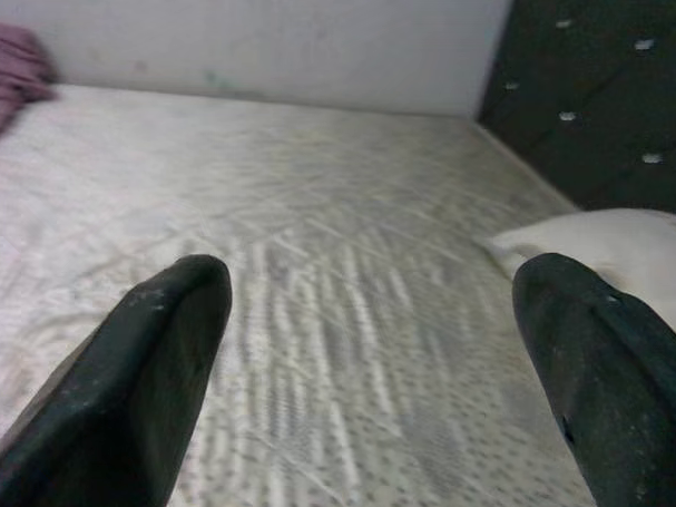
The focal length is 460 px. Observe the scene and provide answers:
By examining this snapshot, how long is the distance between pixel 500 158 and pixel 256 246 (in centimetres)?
76.6

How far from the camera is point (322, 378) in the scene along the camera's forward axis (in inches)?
20.90

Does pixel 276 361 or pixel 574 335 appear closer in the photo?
pixel 574 335

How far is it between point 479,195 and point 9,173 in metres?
0.913

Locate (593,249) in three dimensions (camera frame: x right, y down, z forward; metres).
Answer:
(0.363, -0.006, 0.635)

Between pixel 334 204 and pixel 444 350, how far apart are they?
0.383 metres

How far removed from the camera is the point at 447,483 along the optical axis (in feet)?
1.464

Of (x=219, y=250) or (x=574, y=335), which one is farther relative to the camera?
(x=219, y=250)

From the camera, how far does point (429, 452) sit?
0.471 m

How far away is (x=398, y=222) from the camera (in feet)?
2.787

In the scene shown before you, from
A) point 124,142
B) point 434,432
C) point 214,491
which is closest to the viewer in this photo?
point 214,491

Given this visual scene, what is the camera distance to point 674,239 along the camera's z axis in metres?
0.604

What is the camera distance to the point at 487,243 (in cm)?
80.4

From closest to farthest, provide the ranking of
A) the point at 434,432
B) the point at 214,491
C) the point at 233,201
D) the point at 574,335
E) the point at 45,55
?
1. the point at 574,335
2. the point at 214,491
3. the point at 434,432
4. the point at 233,201
5. the point at 45,55

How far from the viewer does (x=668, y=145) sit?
801 millimetres

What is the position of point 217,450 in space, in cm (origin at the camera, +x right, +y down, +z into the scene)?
(-11.8, 19.3, 44.2)

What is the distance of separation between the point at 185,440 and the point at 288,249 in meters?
0.655

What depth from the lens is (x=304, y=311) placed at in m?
0.619

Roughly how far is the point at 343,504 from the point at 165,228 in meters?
0.504

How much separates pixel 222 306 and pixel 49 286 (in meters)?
0.607

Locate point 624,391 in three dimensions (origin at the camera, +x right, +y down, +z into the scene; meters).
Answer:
(0.041, 0.020, 0.064)

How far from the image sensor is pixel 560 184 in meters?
1.052

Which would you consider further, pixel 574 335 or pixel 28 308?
pixel 28 308
